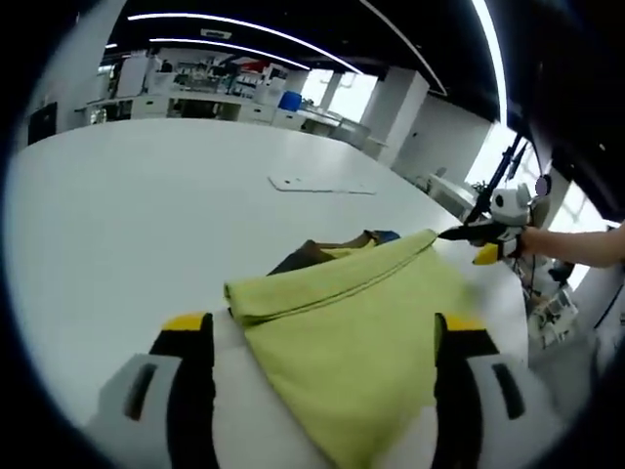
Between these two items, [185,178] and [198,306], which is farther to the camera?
[185,178]

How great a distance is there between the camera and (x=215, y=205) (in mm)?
251

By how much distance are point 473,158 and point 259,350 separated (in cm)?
532.2

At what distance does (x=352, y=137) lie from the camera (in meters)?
2.623

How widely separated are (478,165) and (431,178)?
114.65 inches

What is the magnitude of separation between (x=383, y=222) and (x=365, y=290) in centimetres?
21.3

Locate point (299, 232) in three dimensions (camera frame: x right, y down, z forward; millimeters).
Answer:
(-30, 4, 274)

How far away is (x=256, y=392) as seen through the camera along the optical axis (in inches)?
4.04

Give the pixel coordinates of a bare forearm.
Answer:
[586,244]

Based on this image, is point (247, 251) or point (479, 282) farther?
point (479, 282)

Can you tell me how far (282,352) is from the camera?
0.427 ft

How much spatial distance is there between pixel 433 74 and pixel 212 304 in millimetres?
4953

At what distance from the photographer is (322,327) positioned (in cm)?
16.1

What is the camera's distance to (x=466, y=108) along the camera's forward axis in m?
3.466

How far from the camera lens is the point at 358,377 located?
0.131 meters

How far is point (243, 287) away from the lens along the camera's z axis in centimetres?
15.2

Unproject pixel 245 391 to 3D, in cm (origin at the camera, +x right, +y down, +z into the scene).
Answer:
(-5.2, 11.0, 10.0)

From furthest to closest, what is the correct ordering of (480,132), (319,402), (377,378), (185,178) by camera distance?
(480,132), (185,178), (377,378), (319,402)
